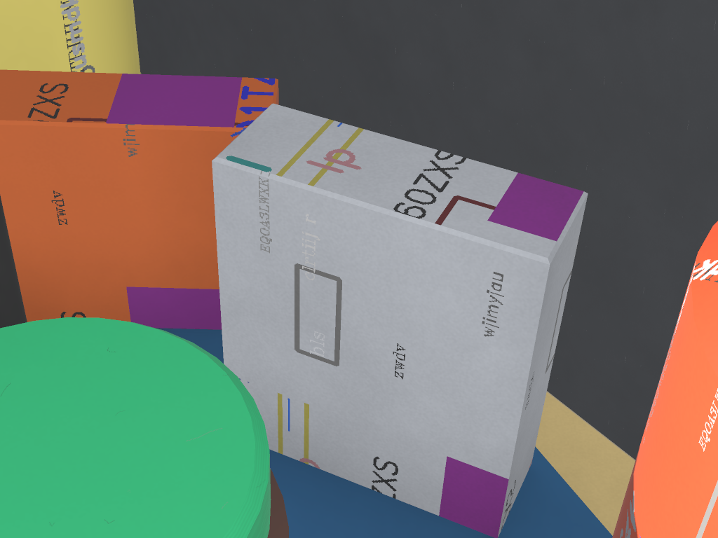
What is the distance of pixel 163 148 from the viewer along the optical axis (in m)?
0.281

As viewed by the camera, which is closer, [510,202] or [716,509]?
[716,509]

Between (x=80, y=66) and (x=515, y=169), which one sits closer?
(x=80, y=66)

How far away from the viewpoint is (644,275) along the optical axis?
68.5cm

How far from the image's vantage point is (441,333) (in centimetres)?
23.5

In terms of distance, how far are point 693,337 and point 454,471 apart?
11.9 centimetres

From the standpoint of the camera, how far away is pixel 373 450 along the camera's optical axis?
10.55 inches

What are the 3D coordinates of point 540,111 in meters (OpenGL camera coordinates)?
(0.117, 0.101, -0.701)

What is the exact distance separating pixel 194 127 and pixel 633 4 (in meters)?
0.402

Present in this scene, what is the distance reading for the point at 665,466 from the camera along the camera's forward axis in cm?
16.1

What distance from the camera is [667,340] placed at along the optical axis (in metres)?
0.692

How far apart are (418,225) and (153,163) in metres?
0.093

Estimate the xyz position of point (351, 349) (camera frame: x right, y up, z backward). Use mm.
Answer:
(-2, -18, -250)

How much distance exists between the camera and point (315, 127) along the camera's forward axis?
245mm

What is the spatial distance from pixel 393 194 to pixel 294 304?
0.131 ft

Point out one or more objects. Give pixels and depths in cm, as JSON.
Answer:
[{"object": "box", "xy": [119, 190], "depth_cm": 28.9}]

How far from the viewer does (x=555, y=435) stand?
295mm
